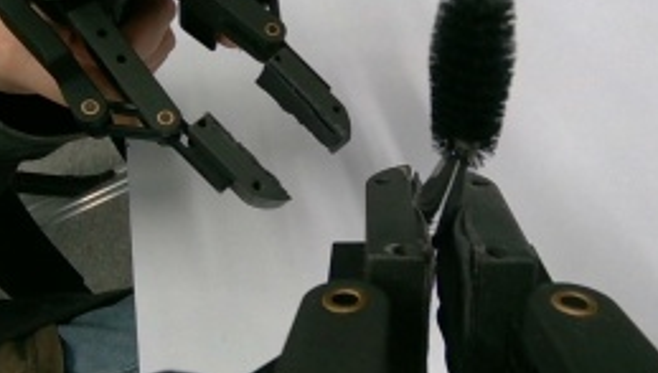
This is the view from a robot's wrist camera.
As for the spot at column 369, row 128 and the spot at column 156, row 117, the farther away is the spot at column 369, row 128.
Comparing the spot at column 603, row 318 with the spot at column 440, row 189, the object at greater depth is the spot at column 440, row 189.
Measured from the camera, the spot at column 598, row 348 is 5.9 centimetres away.
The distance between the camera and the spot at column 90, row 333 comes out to 42.6 centimetres.
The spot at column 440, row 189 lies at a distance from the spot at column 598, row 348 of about 4.1 centimetres.
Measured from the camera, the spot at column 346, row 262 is 9.4 centimetres away.
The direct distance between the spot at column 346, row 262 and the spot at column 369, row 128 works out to 21.7 centimetres.
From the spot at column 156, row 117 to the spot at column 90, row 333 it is 30.4 centimetres.
